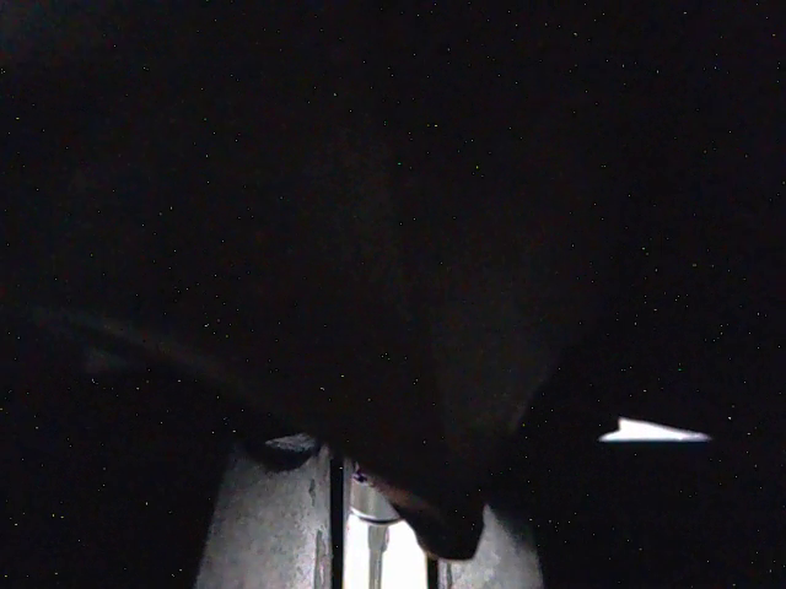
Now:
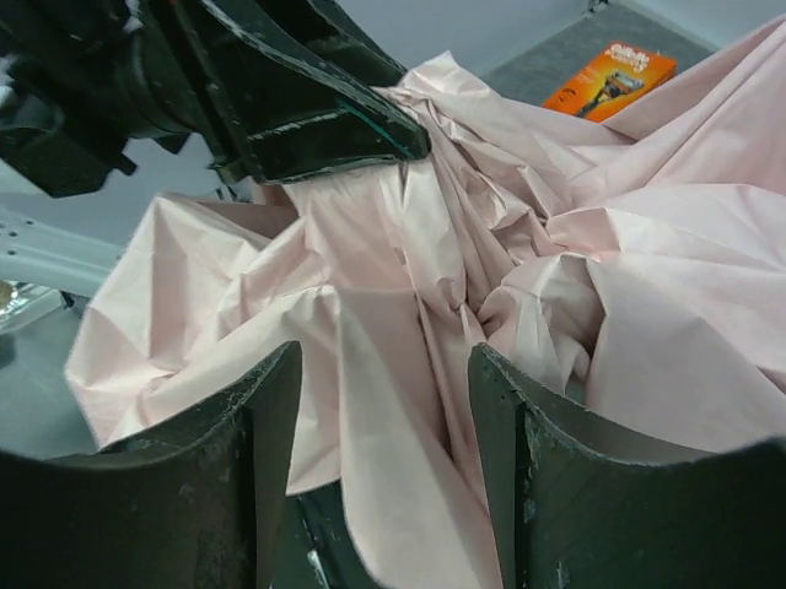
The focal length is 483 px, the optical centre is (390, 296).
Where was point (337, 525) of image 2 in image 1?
out of view
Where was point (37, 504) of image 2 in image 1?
on the gripper
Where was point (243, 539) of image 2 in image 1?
on the gripper
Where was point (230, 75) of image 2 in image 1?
out of view
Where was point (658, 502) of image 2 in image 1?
on the gripper
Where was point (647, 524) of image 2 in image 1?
on the gripper
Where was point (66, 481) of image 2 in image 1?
on the gripper
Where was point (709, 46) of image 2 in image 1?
out of view
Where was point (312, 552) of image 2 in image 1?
out of view
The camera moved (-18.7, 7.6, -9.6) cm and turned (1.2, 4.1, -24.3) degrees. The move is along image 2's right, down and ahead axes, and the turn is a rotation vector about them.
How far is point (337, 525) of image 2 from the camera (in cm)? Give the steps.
Match in image 1: out of view, so can't triangulate
Depth by eye ≈ 48.2 cm
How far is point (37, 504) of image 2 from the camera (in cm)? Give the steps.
Match in image 1: it moves with the camera, so can't triangulate
Depth by eye ≈ 4.3 cm
